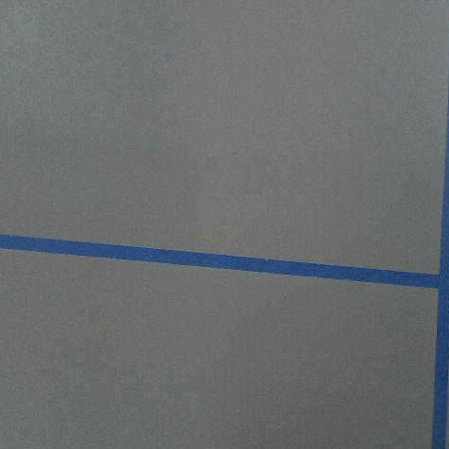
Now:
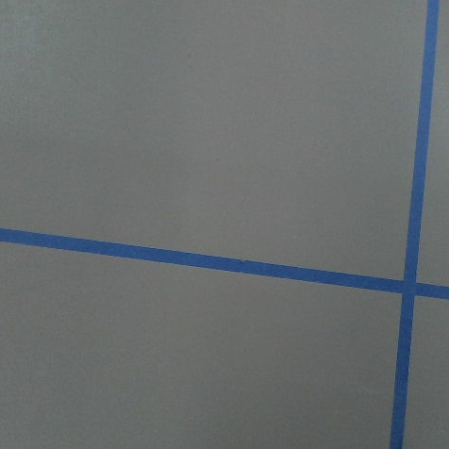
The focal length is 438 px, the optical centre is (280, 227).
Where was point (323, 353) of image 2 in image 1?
[355, 355]
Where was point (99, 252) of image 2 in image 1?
[114, 256]
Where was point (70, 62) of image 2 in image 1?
[74, 57]
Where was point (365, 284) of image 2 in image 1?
[398, 280]
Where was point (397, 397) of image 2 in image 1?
[437, 400]
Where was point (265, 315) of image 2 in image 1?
[292, 317]
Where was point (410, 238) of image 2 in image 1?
[445, 228]
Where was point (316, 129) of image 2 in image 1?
[338, 116]
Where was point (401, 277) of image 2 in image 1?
[436, 271]
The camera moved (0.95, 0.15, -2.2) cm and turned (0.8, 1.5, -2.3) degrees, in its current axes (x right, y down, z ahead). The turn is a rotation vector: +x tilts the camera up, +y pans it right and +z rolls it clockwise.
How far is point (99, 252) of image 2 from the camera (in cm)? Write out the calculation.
Match in image 1: (114, 256)
Lens distortion: small
Without the rotation = (114, 256) rotated by (-0.8, -1.5, 2.3) degrees = (99, 255)
Shift in y = 255 − 252 = 3 px, too small to triangulate
Depth ≈ 33.5 cm
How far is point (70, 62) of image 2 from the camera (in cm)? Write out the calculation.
Match in image 1: (74, 57)
Lens distortion: small
Without the rotation = (74, 57) rotated by (-0.8, -1.5, 2.3) degrees = (68, 54)
Shift in y = 54 − 62 = -8 px, too small to triangulate
Depth ≈ 35.2 cm
